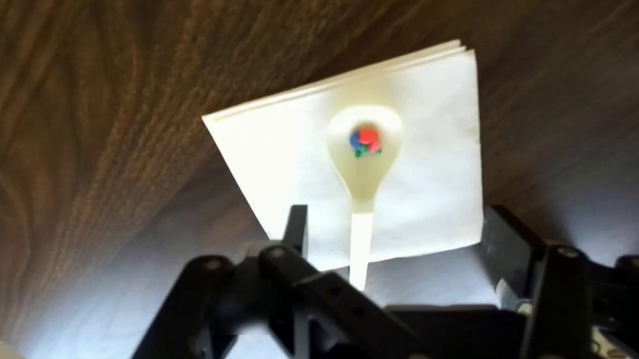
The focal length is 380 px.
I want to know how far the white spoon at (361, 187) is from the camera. 192 millimetres
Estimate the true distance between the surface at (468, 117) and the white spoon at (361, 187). 62 millimetres
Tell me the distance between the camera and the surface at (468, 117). 177 millimetres
